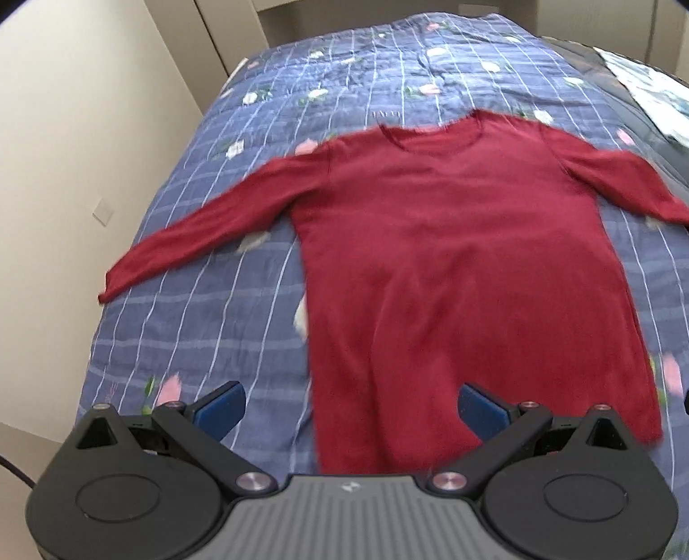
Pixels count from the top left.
**How far back from the lens is the spot at 206,129?**
71.3 centimetres

**Distance, the spot at 246,85 to the spot at 348,431?**
91.1 centimetres

**distance camera the spot at 536,513**
4.2 centimetres

**Tell me the distance between the camera and the spot at 246,85.**
80.3 centimetres

**Compared with the spot at 588,95, is the spot at 307,22 closer to the camera? Return a boolean.**
false

